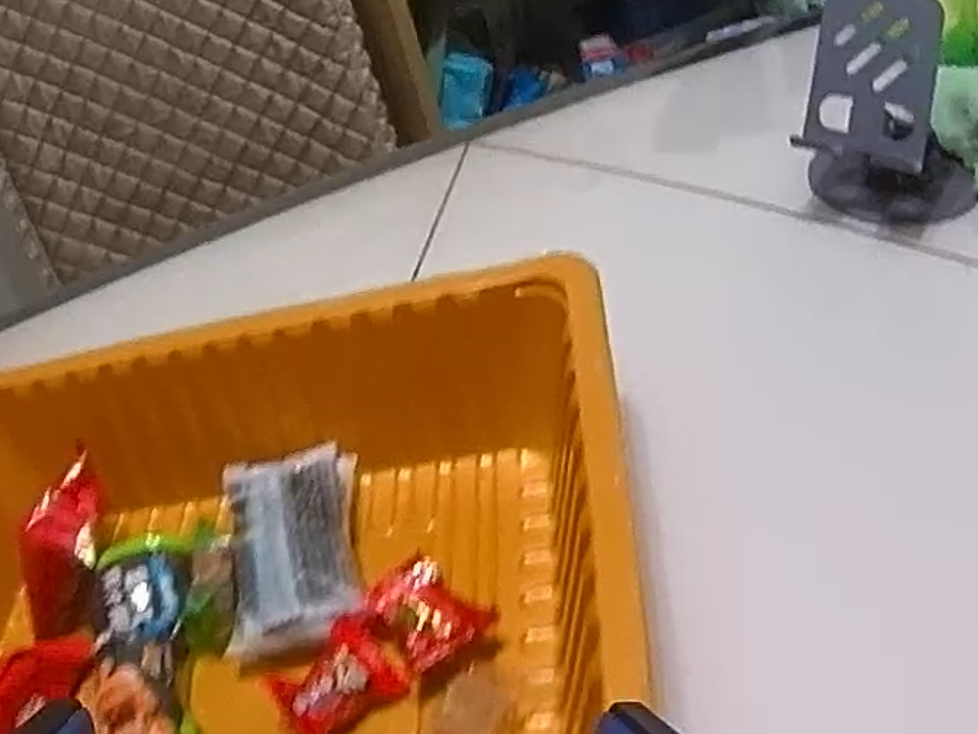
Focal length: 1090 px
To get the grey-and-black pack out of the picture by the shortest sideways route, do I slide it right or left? left
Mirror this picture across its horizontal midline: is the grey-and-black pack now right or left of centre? left
